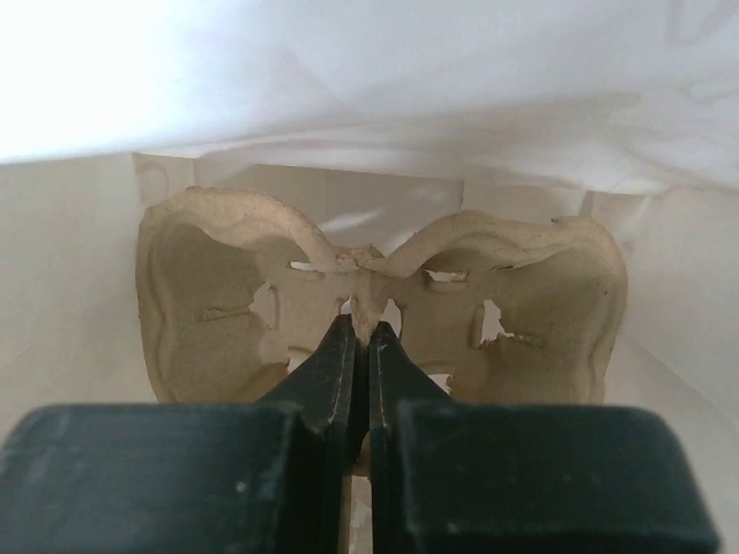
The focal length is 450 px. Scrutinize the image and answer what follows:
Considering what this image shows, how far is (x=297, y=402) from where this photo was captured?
0.262 ft

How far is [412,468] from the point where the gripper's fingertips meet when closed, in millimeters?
117

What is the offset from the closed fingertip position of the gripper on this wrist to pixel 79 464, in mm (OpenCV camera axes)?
(-18, -5, -118)

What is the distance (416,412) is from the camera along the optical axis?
0.115 feet

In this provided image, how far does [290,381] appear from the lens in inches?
3.58

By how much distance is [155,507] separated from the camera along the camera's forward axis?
0.030 meters

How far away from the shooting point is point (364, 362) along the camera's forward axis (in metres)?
0.109

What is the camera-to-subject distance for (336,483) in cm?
5.7

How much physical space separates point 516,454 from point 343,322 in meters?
0.107

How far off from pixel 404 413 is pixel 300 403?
0.155 ft

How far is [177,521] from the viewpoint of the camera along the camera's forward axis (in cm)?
3.0

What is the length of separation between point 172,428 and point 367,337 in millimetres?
91

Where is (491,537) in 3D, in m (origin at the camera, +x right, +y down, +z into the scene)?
(0.008, 0.017, 0.029)

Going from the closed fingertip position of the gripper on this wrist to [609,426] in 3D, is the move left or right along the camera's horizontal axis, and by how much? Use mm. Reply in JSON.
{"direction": "right", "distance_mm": 21}

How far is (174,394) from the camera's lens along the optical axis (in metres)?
0.178

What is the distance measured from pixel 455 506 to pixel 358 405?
0.219ft

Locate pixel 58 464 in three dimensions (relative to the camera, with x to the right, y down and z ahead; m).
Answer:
(-0.022, 0.013, 0.032)

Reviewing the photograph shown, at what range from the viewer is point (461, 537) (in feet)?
0.096

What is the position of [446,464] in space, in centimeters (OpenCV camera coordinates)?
(0.5, 1.3, 3.2)

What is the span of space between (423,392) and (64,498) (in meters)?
0.063
